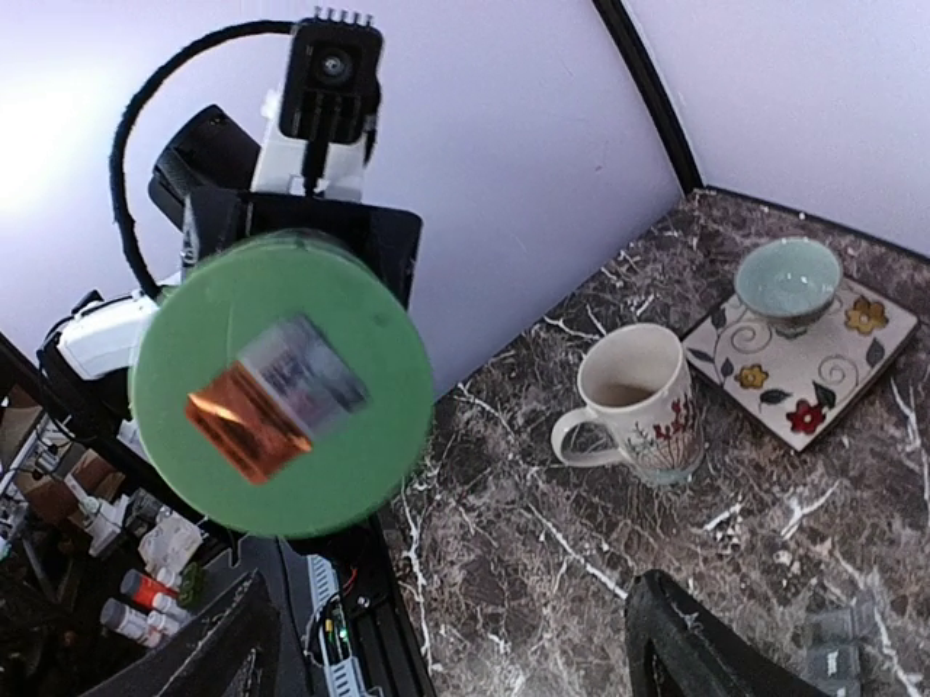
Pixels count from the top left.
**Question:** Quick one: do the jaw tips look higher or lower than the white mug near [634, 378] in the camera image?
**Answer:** Lower.

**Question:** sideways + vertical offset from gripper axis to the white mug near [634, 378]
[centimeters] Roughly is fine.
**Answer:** Right by 16 cm, down by 12 cm.

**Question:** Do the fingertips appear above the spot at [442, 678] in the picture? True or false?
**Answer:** True.

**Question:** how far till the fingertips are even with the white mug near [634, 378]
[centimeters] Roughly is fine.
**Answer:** 31 cm.

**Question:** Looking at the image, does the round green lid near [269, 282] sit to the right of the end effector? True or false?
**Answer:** False.

